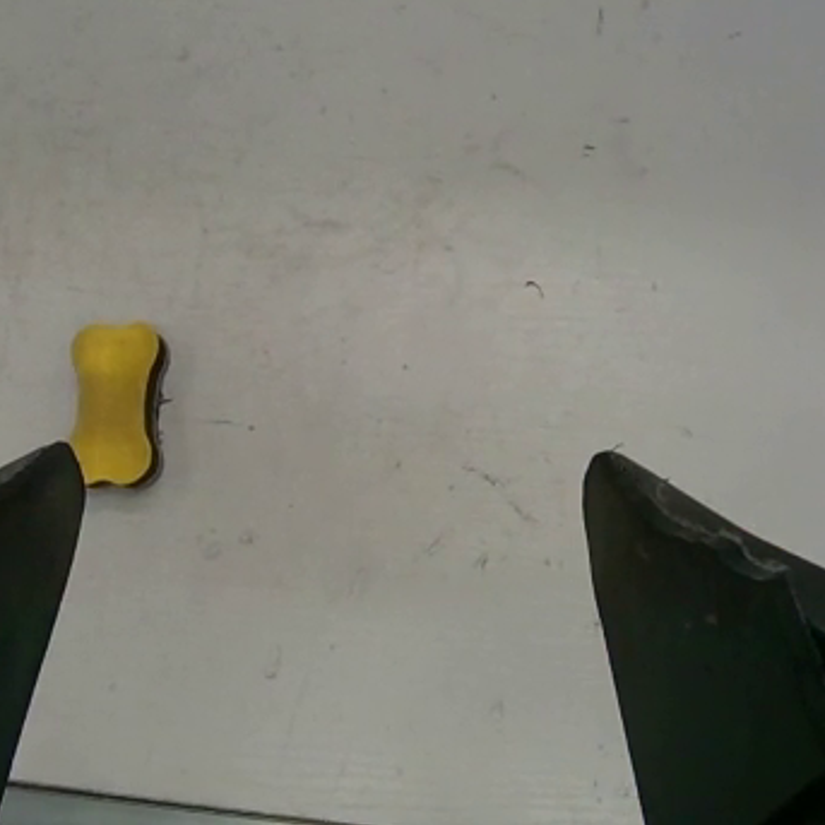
Is the eraser @ column 116, row 405 small enough across to fit between gripper fingers set to 49 mm? Yes.
left or right: which way must the eraser @ column 116, row 405 shift to be centred horizontally in the frame? Right.
